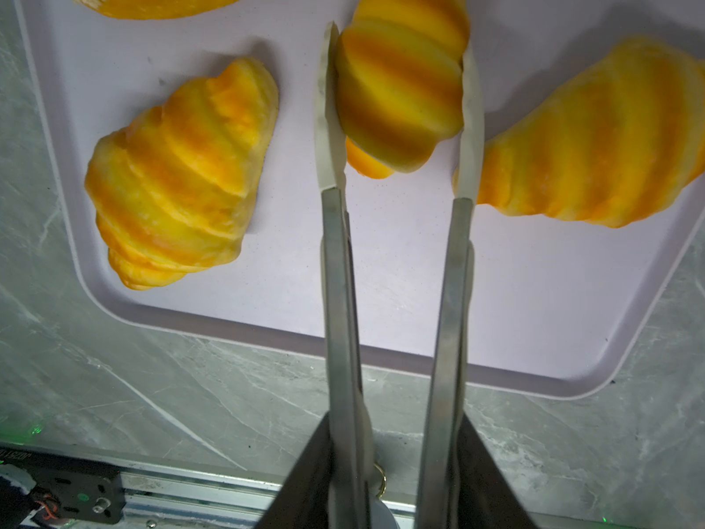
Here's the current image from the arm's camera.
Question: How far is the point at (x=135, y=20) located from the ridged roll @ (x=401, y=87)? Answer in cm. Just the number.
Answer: 15.3

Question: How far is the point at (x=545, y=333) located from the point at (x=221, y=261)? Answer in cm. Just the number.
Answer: 22.2

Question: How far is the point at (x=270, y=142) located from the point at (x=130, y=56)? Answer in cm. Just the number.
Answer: 8.2

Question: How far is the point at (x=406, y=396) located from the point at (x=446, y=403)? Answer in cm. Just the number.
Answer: 18.3

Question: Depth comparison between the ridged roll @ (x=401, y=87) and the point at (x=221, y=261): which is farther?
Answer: point at (x=221, y=261)

